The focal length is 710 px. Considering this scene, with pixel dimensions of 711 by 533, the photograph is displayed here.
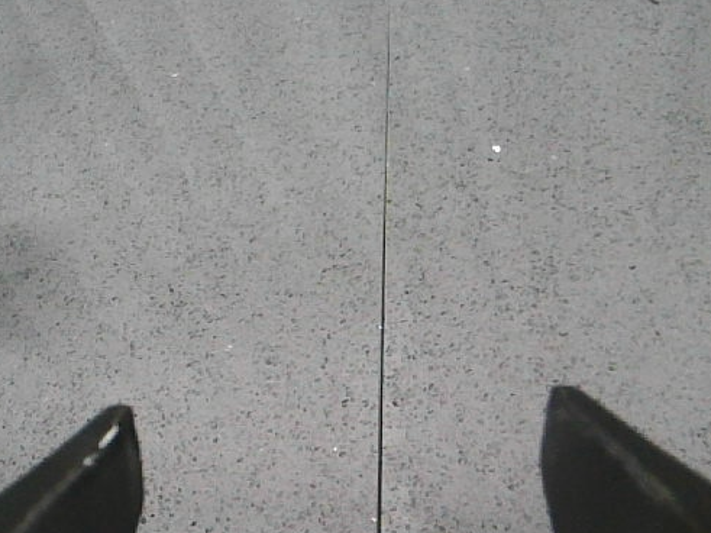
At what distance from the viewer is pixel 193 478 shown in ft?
1.058

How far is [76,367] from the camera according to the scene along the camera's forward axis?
1.217 ft

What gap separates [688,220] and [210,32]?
0.353 metres

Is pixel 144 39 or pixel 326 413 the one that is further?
pixel 144 39

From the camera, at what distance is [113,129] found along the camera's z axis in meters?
0.480

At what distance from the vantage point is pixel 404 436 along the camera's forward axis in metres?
0.316

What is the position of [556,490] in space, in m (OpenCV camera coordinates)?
(0.030, 0.034, 0.109)

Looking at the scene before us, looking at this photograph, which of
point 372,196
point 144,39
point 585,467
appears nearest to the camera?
point 585,467

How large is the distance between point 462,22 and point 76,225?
0.923 ft

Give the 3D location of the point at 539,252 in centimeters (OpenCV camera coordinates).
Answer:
(9.1, -0.7, 35.8)

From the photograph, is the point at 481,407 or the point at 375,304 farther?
the point at 375,304

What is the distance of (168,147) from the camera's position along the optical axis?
0.459 metres

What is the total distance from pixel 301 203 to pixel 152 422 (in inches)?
5.71

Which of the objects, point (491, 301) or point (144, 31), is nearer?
point (491, 301)

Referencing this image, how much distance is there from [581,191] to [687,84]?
0.317 ft

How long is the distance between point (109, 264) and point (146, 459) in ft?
0.416

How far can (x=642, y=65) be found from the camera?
0.420 m

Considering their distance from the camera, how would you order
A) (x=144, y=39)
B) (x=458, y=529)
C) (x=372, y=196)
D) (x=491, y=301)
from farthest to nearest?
(x=144, y=39)
(x=372, y=196)
(x=491, y=301)
(x=458, y=529)

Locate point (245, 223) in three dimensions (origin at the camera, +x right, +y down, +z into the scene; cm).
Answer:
(-6.3, -2.5, 40.7)

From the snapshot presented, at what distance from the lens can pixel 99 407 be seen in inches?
13.92

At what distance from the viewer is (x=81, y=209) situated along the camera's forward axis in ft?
1.442

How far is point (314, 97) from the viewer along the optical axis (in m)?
0.460

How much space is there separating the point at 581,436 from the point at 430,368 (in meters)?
0.235
